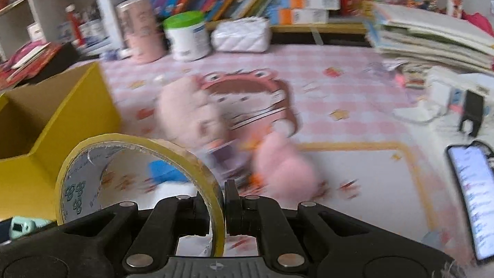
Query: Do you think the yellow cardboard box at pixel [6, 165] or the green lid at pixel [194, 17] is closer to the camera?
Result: the yellow cardboard box
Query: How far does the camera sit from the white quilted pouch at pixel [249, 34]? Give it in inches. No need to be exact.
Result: about 21 inches
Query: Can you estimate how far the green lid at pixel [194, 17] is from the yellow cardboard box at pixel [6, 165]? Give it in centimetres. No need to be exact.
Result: about 48 centimetres
